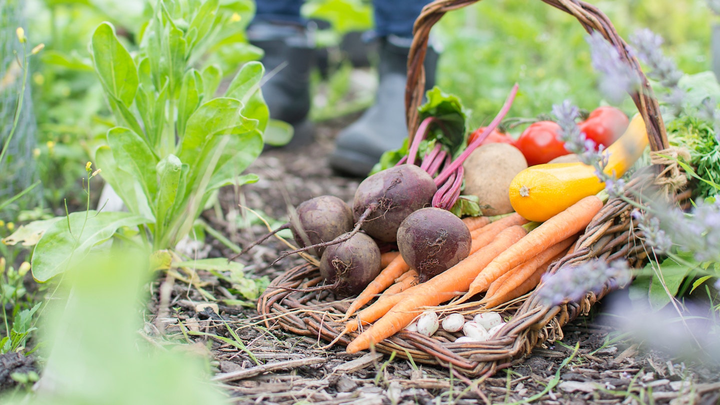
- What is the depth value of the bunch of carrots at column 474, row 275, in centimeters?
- 55.1 centimeters or so.
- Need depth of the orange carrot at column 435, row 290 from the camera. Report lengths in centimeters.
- Looks like 53.3 centimeters.
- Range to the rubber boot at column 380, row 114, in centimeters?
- Estimated at 93.7 centimeters.
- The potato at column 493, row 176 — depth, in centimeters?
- I'd estimate 60.7 centimeters.
